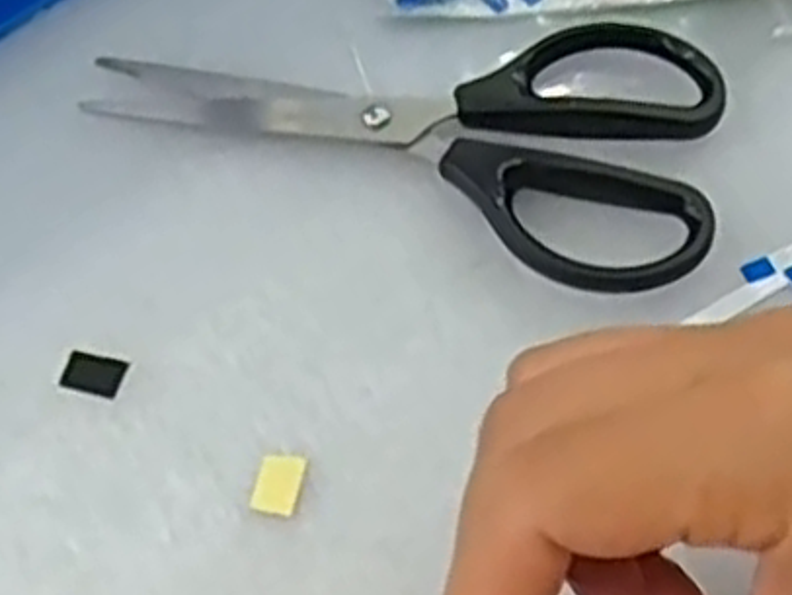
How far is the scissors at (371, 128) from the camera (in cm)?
33.4
